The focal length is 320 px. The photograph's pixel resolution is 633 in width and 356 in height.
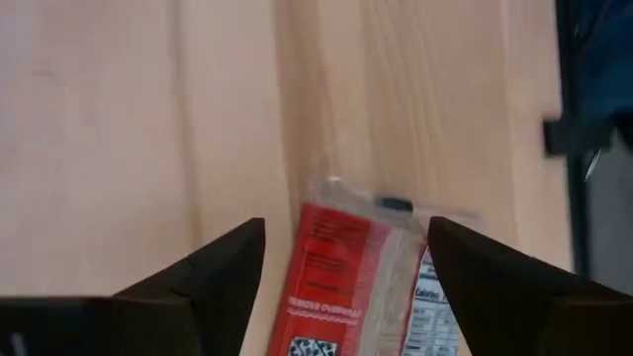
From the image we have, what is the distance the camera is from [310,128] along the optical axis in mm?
156

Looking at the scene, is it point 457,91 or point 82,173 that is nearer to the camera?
point 82,173

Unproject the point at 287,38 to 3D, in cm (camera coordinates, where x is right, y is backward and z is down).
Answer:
(-1.5, -15.3, -6.9)

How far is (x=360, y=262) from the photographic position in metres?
0.151

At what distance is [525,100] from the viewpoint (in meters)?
0.193

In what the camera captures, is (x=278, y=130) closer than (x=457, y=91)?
Yes

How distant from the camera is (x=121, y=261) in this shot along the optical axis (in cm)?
13.3

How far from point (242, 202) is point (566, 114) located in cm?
20.5

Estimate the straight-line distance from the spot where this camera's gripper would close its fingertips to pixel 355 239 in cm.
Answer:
4.3

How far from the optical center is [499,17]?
188 millimetres

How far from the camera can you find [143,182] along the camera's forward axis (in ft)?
0.445

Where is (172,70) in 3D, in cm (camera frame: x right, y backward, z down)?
(-6.4, -13.9, -4.8)

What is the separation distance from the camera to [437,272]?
101mm

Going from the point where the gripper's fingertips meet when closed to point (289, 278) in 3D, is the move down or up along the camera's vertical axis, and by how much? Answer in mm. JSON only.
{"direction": "down", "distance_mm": 26}

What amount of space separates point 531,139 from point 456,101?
2.29 inches

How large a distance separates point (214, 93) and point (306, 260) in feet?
0.283

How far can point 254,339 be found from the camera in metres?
0.148

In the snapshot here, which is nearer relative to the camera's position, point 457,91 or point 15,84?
point 15,84

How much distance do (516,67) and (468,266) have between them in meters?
0.162

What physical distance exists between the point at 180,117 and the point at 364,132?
87 mm

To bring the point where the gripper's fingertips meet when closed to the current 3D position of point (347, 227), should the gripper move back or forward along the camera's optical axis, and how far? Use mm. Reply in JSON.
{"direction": "forward", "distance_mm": 42}

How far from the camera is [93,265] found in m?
0.130

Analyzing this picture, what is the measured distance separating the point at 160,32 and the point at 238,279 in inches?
4.59

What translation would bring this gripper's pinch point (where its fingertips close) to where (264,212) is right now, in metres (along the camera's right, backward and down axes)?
(-0.035, -0.040, -0.005)

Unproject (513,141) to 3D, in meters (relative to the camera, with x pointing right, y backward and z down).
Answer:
(0.116, -0.190, -0.024)
